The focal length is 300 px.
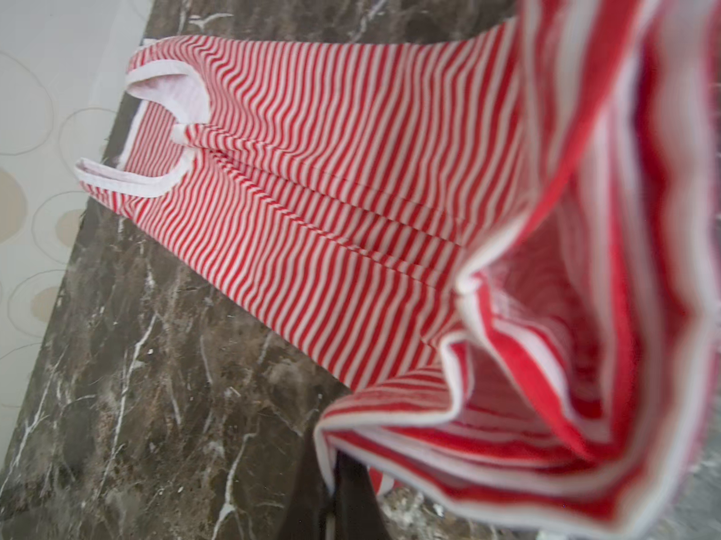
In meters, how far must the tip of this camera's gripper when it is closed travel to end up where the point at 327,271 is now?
0.125

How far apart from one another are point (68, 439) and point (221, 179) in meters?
0.352

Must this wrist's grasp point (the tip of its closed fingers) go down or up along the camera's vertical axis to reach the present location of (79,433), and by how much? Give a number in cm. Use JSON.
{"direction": "down", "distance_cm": 12.7}

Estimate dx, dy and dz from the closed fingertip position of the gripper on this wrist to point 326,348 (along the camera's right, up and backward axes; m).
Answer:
(-0.013, 0.001, -0.111)

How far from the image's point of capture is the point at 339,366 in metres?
0.199

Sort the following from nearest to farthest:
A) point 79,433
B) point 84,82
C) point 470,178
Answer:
point 470,178
point 79,433
point 84,82

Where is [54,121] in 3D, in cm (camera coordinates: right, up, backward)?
(-38.3, 17.4, -34.0)

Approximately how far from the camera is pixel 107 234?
33.7 centimetres

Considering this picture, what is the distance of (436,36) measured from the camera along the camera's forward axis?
0.671 ft

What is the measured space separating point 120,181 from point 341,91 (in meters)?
0.267

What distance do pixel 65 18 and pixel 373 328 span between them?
486 millimetres

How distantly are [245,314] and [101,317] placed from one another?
223mm

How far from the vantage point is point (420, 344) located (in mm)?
180

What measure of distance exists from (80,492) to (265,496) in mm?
268

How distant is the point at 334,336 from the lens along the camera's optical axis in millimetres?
203

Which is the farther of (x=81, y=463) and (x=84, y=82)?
(x=84, y=82)

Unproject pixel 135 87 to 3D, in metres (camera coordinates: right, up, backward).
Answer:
(-0.259, 0.197, -0.322)

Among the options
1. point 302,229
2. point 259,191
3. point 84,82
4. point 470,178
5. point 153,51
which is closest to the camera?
point 470,178

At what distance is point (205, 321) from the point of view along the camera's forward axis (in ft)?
0.849

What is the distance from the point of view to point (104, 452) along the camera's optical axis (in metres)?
0.296

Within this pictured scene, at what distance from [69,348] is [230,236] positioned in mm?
297

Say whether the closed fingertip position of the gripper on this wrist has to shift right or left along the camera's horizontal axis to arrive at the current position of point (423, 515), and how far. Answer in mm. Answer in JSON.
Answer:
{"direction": "right", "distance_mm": 46}

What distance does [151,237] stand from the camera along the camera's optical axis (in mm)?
301

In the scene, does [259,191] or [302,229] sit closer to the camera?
[302,229]

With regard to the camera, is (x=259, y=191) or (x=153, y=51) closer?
(x=259, y=191)

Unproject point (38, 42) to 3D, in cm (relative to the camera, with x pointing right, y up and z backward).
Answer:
(-36.8, 24.3, -30.9)

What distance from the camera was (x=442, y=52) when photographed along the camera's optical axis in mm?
194
